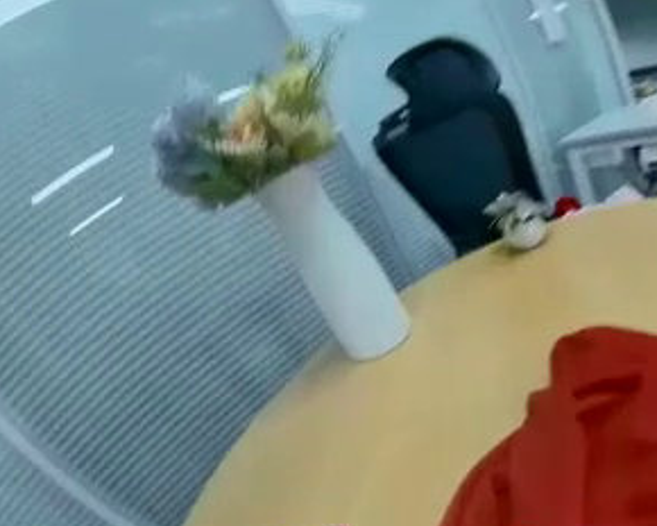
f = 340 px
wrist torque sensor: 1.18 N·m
what depth is the black chair near (x=463, y=121) at
Approximately 25.9 inches
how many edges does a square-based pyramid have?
eight edges
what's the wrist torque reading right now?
the wrist torque sensor reads 1.18 N·m.
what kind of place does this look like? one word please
office
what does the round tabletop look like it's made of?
it looks like light wood or a wood-effect laminate.
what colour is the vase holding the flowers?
plain white
